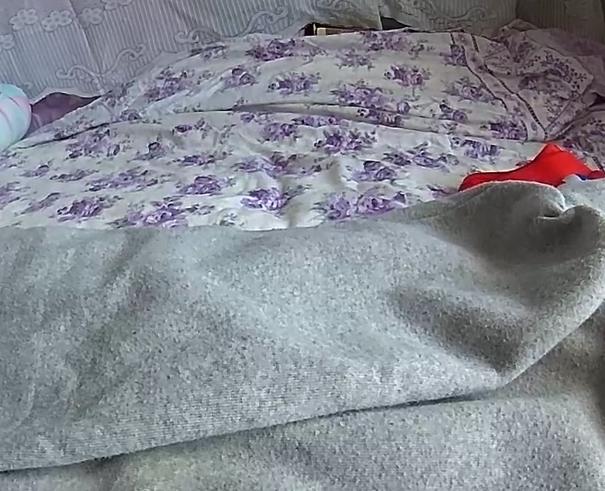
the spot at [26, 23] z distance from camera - 0.657 metres
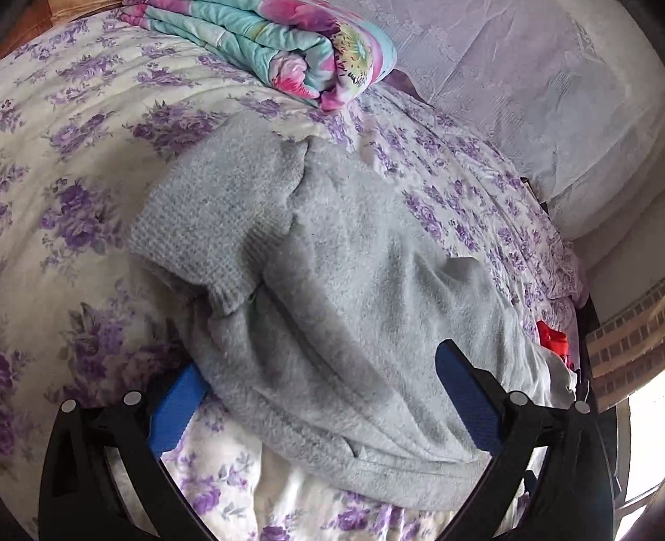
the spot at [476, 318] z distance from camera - 0.210 metres
